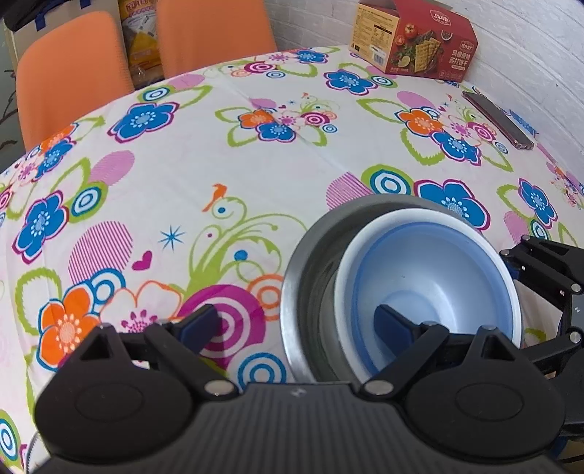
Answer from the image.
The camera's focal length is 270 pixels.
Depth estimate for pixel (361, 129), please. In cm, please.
About 26.9 centimeters from the camera.
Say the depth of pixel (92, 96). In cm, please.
47.3 centimeters.
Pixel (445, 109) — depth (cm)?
Maybe 33.5 centimeters.
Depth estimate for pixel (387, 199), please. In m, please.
It's about 0.149 meters away.
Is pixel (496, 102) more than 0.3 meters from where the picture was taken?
yes
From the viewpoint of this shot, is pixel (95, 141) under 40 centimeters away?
yes
